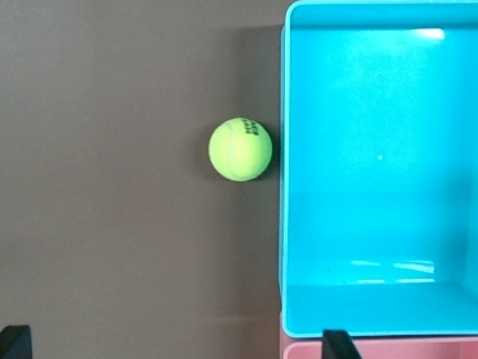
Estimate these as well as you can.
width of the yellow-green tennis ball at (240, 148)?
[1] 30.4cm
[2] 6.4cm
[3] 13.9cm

[2]

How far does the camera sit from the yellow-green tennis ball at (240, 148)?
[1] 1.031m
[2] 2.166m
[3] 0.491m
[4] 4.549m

[3]

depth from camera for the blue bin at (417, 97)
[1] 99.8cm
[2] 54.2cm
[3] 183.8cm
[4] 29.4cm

[2]

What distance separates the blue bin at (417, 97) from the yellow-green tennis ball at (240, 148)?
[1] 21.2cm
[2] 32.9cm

[1]

